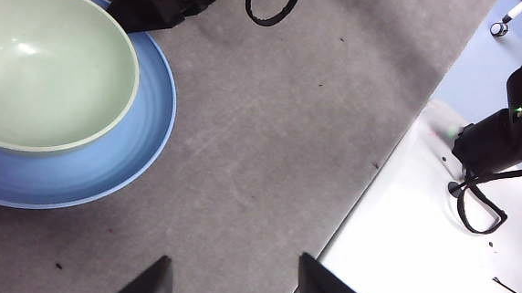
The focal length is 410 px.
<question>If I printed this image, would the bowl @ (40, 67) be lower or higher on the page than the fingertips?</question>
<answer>Higher.</answer>
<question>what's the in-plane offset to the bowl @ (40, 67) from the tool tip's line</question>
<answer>Left 0.160 m / up 0.029 m.</answer>
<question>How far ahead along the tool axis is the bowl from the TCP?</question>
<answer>Approximately 0.240 m.</answer>
